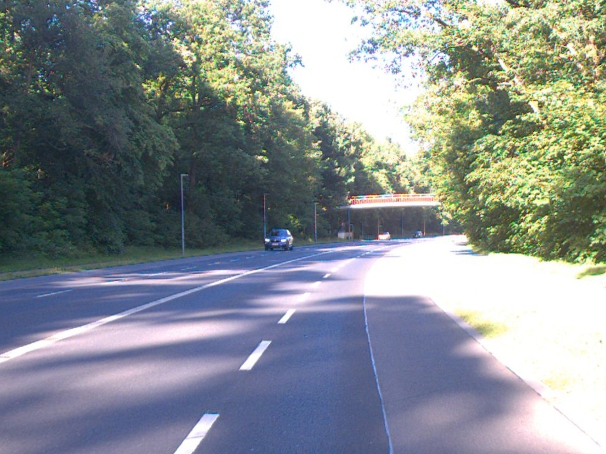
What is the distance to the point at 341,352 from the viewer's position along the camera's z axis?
13.8m

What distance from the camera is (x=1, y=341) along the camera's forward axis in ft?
48.7

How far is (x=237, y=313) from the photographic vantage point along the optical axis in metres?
19.9

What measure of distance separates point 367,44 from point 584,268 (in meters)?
15.6

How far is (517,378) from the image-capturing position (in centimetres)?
1154

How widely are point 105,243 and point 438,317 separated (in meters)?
45.7

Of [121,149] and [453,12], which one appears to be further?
[121,149]

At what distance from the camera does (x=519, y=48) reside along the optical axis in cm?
4403

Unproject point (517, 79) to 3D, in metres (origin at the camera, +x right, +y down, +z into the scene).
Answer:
(8.76, -5.75, 42.99)

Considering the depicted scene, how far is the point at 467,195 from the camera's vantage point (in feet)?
205

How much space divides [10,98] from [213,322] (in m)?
38.1

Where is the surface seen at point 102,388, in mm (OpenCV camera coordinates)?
(-1970, 1518, 10541)

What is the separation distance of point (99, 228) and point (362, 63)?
22.7 metres

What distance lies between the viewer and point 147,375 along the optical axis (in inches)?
459

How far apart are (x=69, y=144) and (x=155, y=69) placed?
1157 centimetres

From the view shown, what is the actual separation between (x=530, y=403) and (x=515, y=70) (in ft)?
137

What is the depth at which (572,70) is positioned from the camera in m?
38.4

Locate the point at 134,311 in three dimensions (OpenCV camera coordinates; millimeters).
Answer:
(-3189, 1541, 20289)

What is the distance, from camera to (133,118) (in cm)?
6265

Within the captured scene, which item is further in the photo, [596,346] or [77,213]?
[77,213]

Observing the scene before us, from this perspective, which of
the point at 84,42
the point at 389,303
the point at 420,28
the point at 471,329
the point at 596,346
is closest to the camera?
the point at 596,346

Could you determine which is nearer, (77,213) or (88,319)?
(88,319)

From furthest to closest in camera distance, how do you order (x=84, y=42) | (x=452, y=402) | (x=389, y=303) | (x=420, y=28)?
(x=84, y=42), (x=420, y=28), (x=389, y=303), (x=452, y=402)
